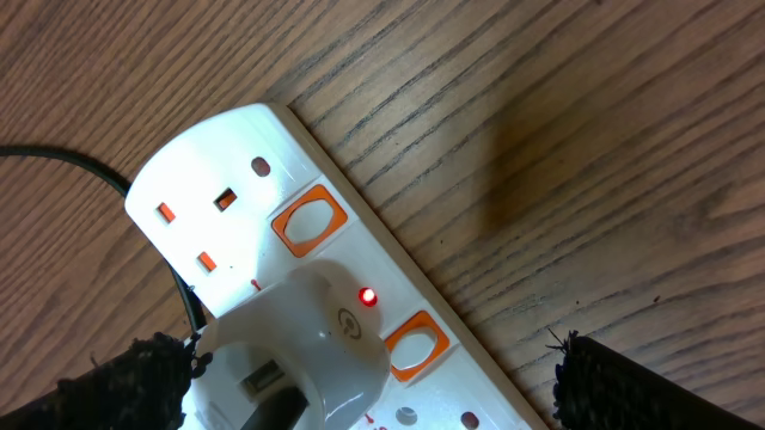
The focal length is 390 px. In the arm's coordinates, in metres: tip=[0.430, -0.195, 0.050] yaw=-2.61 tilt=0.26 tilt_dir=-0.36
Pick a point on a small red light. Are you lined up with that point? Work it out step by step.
Small red light: at (367, 298)
Where the gripper would land: (397, 296)
Error right in the picture ≈ -0.009 m
Error up in the picture ≈ 0.000 m
Picture right, in the arm's axes = (cos(yaw), sin(yaw)) = (cos(-2.61), sin(-2.61)) = (-0.862, -0.507)
Picture up, in the arm's axes = (-sin(yaw), cos(yaw)) = (0.507, -0.862)
Move = error right × picture right + error up × picture up = -0.009 × (-0.862, -0.507) + 0.000 × (0.507, -0.862) = (0.008, 0.005) m
New position = tip + move = (0.430, -0.195) + (0.008, 0.005) = (0.438, -0.190) m
Length of the move = √(0.008² + 0.005²) = 0.009 m
Lined up (within 0.02 m)? 0.009 < 0.02, so yes
